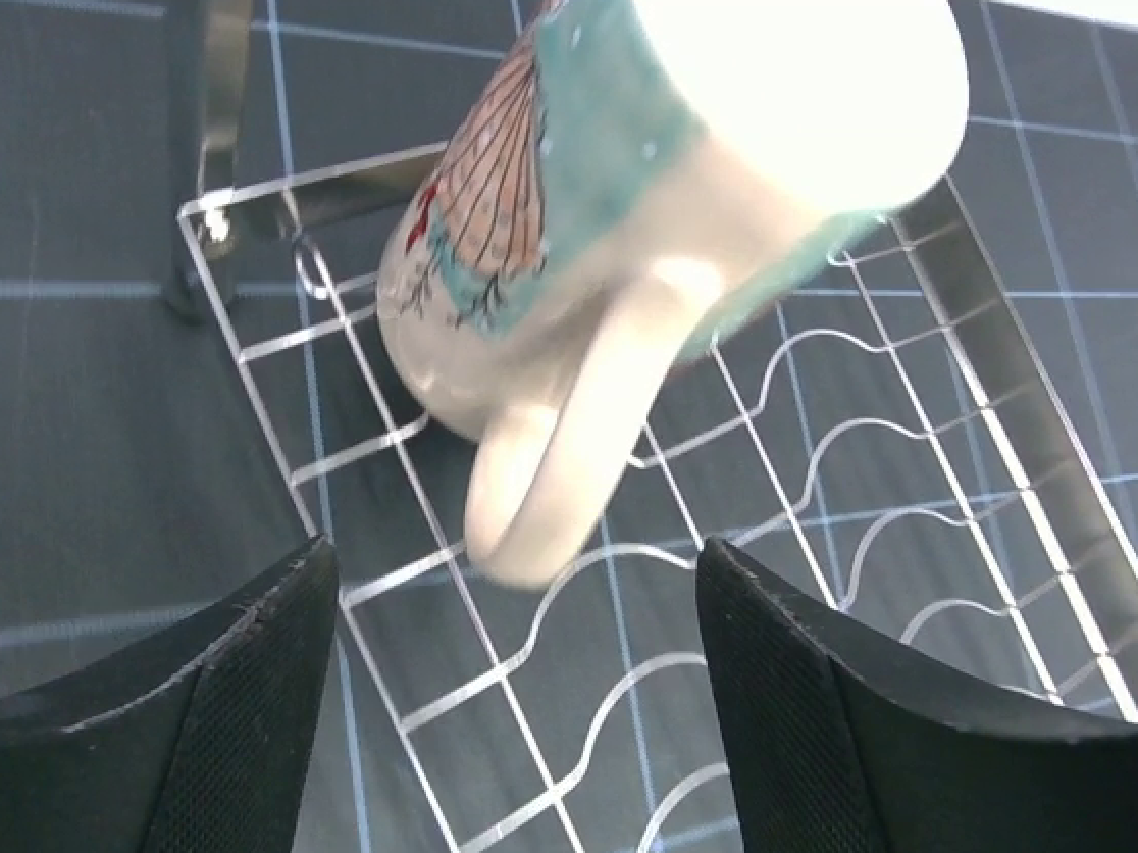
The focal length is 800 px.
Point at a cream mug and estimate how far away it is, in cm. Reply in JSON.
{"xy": [680, 137], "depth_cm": 12.7}
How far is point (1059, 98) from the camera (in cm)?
50.0
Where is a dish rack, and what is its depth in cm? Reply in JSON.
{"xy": [984, 458], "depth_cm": 39.9}
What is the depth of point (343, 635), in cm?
26.7
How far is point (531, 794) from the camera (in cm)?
27.8
